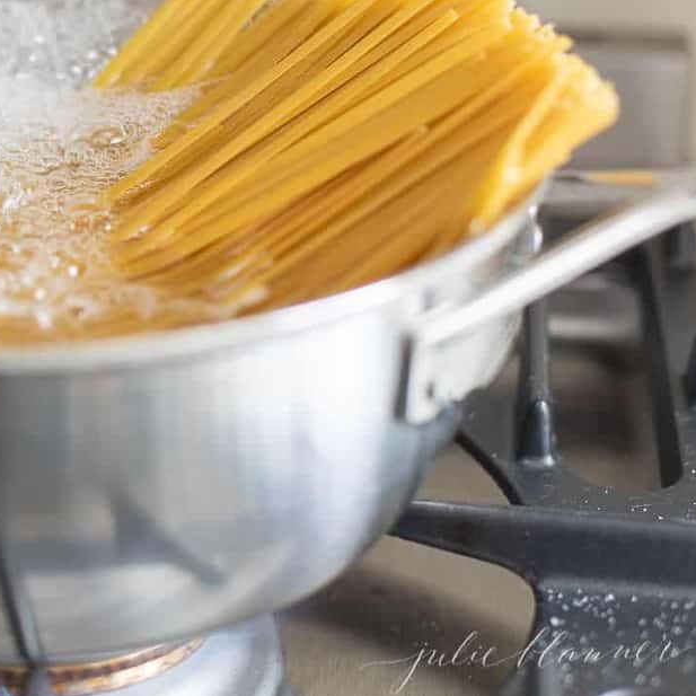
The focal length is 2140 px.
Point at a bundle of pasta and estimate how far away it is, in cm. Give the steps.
Location: (340, 125)
Edge pixels: (108, 191), (591, 69)
Size in the image = √((591 − 108)² + (191 − 69)²) = 498 px
Real size ≈ 13.6 cm
Distance = focal length × real size ÷ size in the image = 2140 × 13.6 ÷ 498 = 58.4 cm
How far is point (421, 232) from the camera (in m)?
0.544
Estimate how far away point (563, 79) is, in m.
0.539
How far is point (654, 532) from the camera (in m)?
0.617
